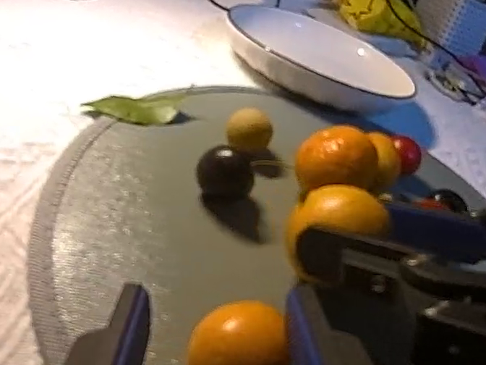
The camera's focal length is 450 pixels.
Q: Horizontally in the photo, is the path from the green leaf near <150, 111> to the smaller orange near <339, 153> to the right or to the left?
A: Right
Q: If the robot picked up the smaller orange near <339, 153>, which horizontal direction would it need to carry it to reach the pale greenish round fruit near <246, 130>?
A: Left
Q: To reach the green leaf near <150, 111>, which vertical direction in the picture must the dark plum-like fruit near <223, 169> travel?
A: Up
Q: Compared to the smaller orange near <339, 153>, is the dark plum-like fruit near <223, 169> more to the left or to the right in this photo?
A: Left
Q: With the gripper camera view in mind, would the dark plum-like fruit near <223, 169> be wider than 0.05 m? (yes/no)
A: No
